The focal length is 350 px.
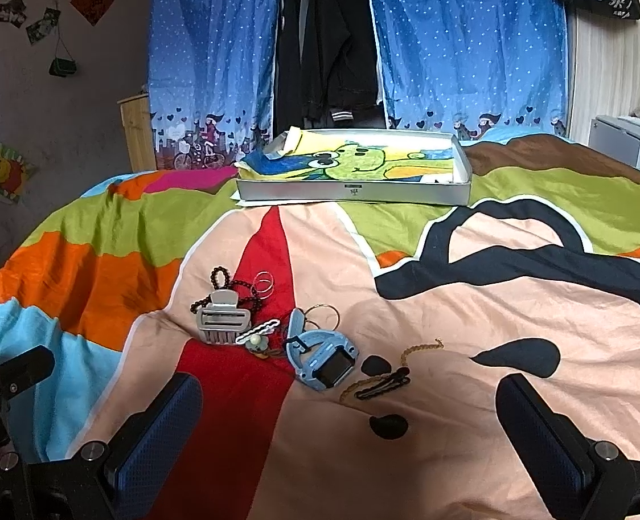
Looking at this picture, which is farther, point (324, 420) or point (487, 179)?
point (487, 179)

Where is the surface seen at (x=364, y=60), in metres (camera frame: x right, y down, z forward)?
(0.151, -0.746, 1.144)

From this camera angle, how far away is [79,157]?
6.547 feet

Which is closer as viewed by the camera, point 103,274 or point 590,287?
point 590,287

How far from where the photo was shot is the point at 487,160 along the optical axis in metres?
0.566

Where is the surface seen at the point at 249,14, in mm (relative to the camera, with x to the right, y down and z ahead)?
(-280, -903, 1041)

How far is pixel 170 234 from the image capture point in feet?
1.792

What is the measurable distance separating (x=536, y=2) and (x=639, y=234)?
0.935 metres

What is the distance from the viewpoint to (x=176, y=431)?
8.6 cm

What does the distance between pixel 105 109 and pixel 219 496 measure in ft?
9.106

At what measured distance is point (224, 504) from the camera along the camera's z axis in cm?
19.3

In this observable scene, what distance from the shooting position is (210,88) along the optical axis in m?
1.245

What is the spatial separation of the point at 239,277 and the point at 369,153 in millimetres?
352

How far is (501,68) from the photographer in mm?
911

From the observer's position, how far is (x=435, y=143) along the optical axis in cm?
63.8

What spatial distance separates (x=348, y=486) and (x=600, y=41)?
1.459 metres

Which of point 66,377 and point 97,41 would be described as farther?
point 97,41
